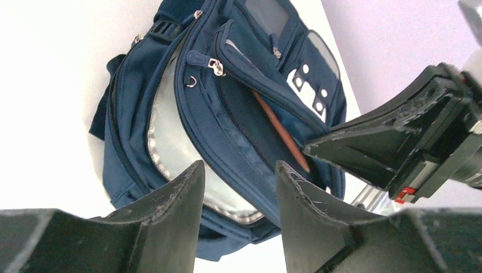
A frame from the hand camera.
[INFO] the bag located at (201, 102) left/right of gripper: left
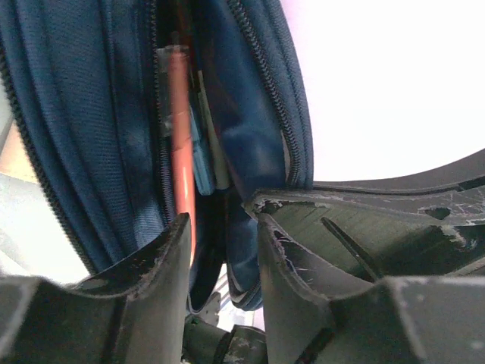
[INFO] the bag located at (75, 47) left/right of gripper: left
